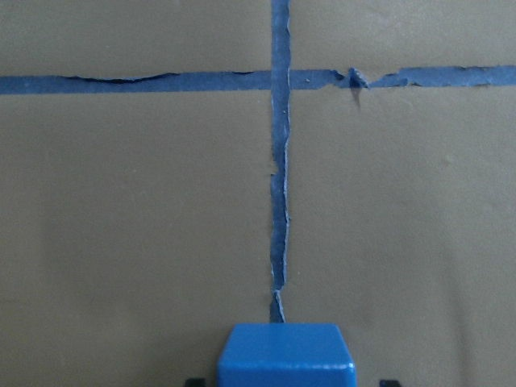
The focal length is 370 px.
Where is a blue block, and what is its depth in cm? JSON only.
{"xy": [264, 355], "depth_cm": 14.1}
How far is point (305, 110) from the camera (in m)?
0.186
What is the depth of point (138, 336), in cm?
18.6
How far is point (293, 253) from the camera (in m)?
0.183
